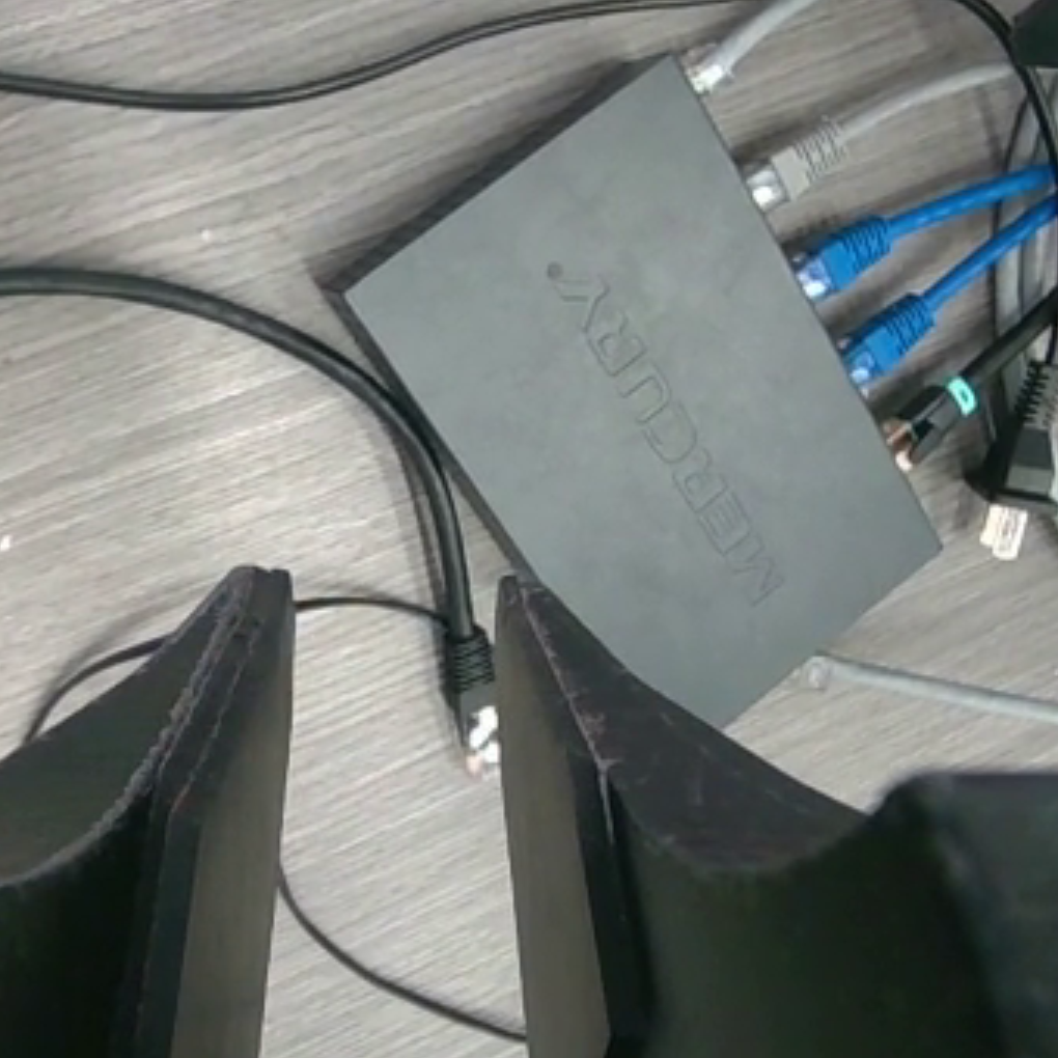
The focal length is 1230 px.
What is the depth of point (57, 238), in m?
0.283
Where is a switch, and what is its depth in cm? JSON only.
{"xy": [664, 393], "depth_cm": 30.7}
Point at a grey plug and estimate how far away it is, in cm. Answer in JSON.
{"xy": [788, 166], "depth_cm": 31.3}
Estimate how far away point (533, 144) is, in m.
0.293
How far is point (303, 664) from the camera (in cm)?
31.9
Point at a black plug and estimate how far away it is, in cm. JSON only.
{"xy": [931, 418], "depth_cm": 34.0}
